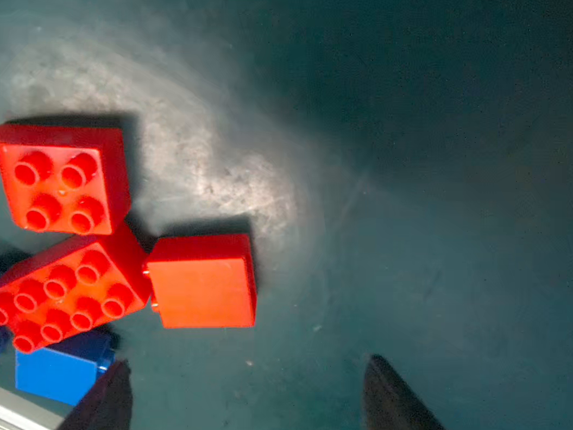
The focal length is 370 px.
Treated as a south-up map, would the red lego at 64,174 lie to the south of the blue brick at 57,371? Yes
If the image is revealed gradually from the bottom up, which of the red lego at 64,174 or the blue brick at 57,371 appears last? The red lego
